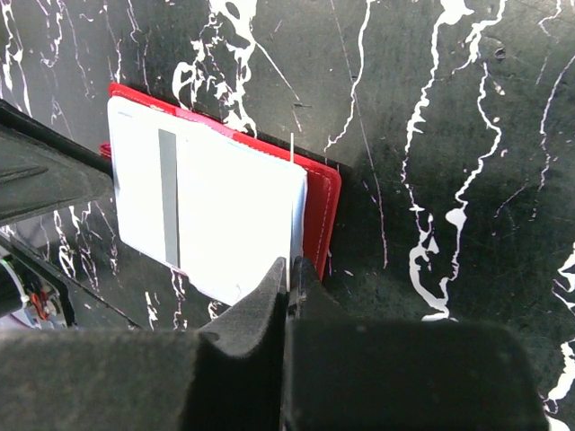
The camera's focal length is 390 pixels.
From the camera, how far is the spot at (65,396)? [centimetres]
Approx. 3.1 cm
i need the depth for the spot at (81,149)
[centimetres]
Approx. 24.5 cm
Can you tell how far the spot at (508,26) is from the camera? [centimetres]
Approx. 10.9 cm
